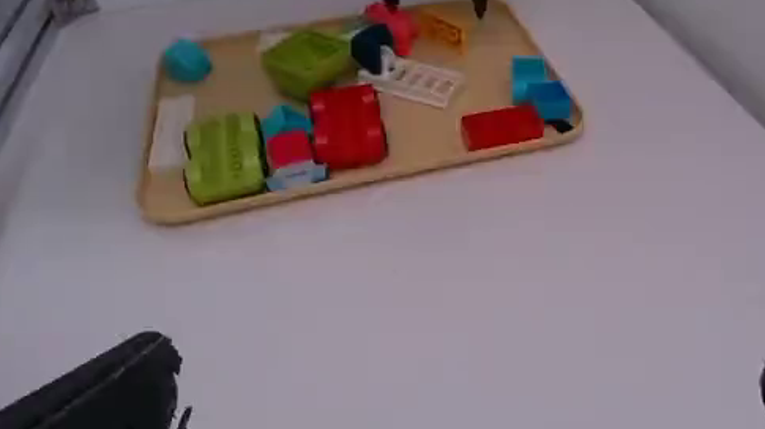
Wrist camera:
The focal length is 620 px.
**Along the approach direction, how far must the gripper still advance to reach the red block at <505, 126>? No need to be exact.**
Estimated 41 centimetres.

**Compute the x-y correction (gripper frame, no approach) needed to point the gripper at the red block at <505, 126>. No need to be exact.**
Move 3 centimetres to the right and 15 centimetres down.

